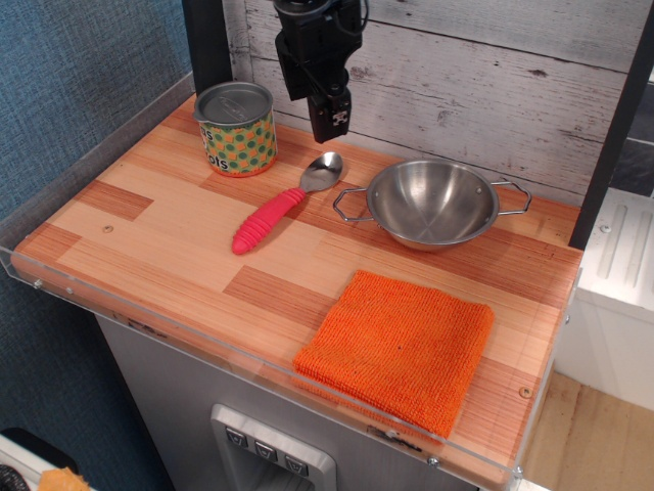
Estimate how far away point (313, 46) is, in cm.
42.3
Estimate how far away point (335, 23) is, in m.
0.41
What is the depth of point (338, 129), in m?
0.47
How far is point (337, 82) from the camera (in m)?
0.42
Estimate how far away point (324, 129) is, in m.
0.46
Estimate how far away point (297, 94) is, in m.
0.51
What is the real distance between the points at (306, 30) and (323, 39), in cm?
1.7
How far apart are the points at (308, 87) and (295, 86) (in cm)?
1.2
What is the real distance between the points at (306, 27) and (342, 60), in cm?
3.9
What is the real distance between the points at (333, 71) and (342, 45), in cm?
2.1
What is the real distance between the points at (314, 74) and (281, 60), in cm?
6.0
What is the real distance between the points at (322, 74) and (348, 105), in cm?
3.1
